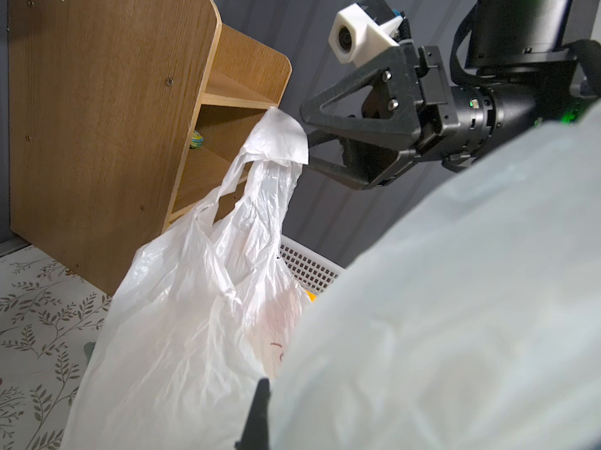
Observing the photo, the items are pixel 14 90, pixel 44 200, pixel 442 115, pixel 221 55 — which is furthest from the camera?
pixel 221 55

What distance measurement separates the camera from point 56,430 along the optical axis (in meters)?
0.267

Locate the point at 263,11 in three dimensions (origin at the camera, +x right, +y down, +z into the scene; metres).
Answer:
(-0.080, -0.408, 0.584)

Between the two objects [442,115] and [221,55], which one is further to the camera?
[221,55]

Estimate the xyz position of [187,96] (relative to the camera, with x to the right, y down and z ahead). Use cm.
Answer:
(-12.5, -13.0, 29.9)

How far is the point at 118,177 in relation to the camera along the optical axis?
1.136 feet

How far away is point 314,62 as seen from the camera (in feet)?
1.955

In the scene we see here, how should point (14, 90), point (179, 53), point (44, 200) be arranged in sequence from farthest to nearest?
point (44, 200) > point (14, 90) > point (179, 53)

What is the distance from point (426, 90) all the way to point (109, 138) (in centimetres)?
34.8

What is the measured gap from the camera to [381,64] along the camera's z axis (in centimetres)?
21.1

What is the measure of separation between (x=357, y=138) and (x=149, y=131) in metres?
0.249

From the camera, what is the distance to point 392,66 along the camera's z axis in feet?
0.689

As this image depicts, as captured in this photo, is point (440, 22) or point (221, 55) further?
point (221, 55)

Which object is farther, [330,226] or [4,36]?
[330,226]

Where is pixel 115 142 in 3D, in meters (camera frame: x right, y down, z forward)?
(-0.232, -0.096, 0.332)

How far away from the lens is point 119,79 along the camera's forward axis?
1.009ft

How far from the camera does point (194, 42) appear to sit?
0.282 metres

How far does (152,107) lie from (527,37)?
339 mm

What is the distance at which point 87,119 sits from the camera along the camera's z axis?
33.0cm

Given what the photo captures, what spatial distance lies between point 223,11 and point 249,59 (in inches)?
5.24

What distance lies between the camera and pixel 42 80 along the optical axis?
0.326 meters

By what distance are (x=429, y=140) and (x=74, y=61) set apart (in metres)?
0.392

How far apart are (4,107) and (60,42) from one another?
0.435 ft
